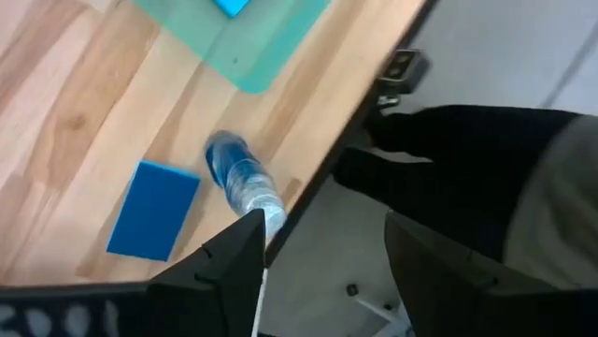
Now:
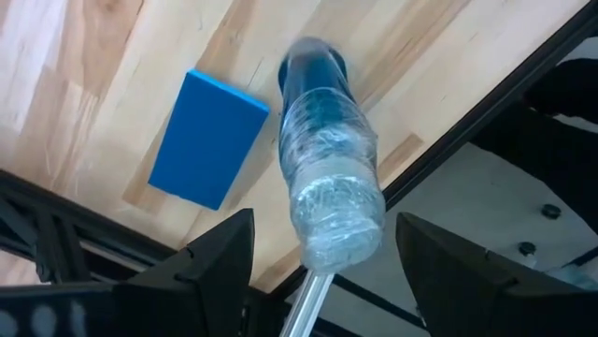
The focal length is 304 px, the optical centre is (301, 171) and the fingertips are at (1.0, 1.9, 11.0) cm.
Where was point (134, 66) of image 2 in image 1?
[93, 164]
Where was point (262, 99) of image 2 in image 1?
[194, 172]
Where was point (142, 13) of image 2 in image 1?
[102, 129]
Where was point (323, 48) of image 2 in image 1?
[235, 138]
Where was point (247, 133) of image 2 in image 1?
[185, 197]
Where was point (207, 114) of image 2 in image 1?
[155, 188]
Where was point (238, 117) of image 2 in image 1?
[178, 187]
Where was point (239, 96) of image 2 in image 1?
[178, 172]
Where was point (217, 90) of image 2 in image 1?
[161, 171]
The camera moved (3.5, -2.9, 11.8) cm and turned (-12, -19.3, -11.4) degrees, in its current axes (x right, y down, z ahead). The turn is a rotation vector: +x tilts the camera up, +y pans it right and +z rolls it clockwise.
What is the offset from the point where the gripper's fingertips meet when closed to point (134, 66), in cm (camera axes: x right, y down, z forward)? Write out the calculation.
Match in image 1: (93, 164)
Lens distortion: small
Corrected for the turn = (93, 164) rotated by (12, 19.3, 11.4) degrees = (225, 77)
Parallax in x = 225 − 134 = 91 px
Pixels from centre = 225 − 301 = -76 px
Depth = (focal length × move right − pixels from centre × move ahead) ÷ parallax = (304 × 3.5 − (-76) × 11.8) ÷ 91 = (1064 − (-896.8)) ÷ 91 = 1960.8 ÷ 91 = 21.5 cm
Right of the camera ≈ -12.0 cm
Down from the camera ≈ -7.5 cm
From the fingertips = (right, down, depth) − fingertips = (-12.0, -7.5, 21.5) − (1.0, 1.9, 11.0) = (-13.0, -9.4, 10.5) cm
Would the fingertips close on that exact spot? no
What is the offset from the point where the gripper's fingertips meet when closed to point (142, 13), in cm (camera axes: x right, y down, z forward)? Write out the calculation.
Match in image 1: (102, 129)
Lens distortion: small
Corrected for the turn = (102, 129) rotated by (12, 19.3, 11.4) degrees = (235, 45)
Parallax in x = 235 − 142 = 93 px
Pixels from centre = 235 − 301 = -66 px
Depth = (focal length × move right − pixels from centre × move ahead) ÷ parallax = (304 × 3.5 − (-66) × 11.8) ÷ 93 = (1064 − (-778.8)) ÷ 93 = 1842.8 ÷ 93 = 19.8 cm
Right of the camera ≈ -10.5 cm
Down from the camera ≈ -10.4 cm
From the fingertips = (right, down, depth) − fingertips = (-10.5, -10.4, 19.8) − (1.0, 1.9, 11.0) = (-11.5, -12.3, 8.8) cm
Would the fingertips close on that exact spot? no
